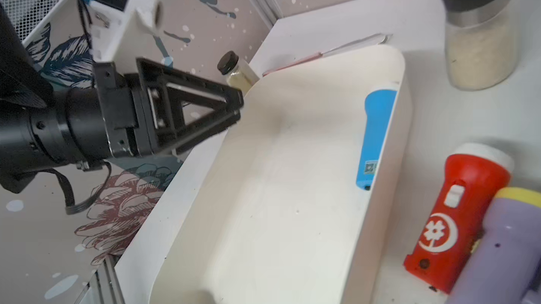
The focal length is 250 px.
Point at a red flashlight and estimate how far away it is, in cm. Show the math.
Location: (455, 219)
Opposite edges: (420, 278), (486, 153)
Size in pixels = sqrt((486 - 420)^2 + (278 - 153)^2) = 141 px
True size: about 10.9 cm
Distance from the camera = focal length * true size / size in pixels = 250 * 10.9 / 141 = 19.3 cm
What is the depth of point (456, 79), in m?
0.28
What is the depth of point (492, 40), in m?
0.24
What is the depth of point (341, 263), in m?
0.28
